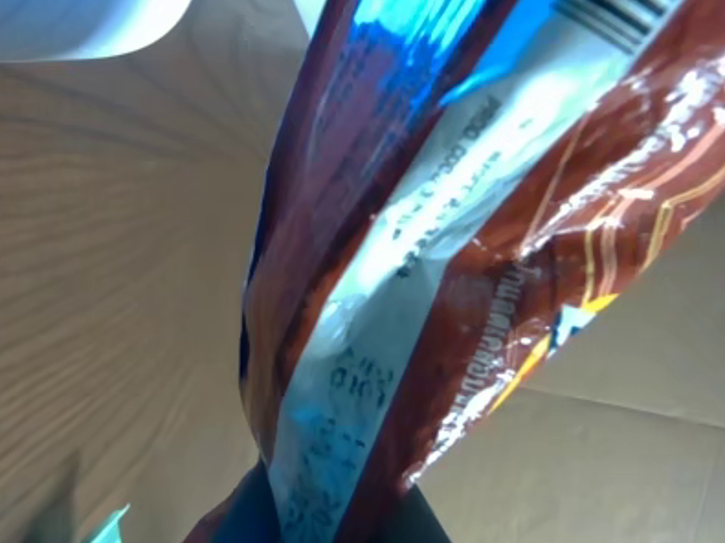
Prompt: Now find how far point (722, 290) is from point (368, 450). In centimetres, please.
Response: 89.5cm

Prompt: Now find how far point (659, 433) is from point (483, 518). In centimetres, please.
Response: 27.1cm

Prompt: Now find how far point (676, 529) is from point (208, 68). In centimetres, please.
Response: 89.2cm

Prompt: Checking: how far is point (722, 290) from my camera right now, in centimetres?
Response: 82.3cm

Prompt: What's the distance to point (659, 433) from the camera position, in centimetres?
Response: 85.4cm

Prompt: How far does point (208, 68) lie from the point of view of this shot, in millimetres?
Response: 339mm

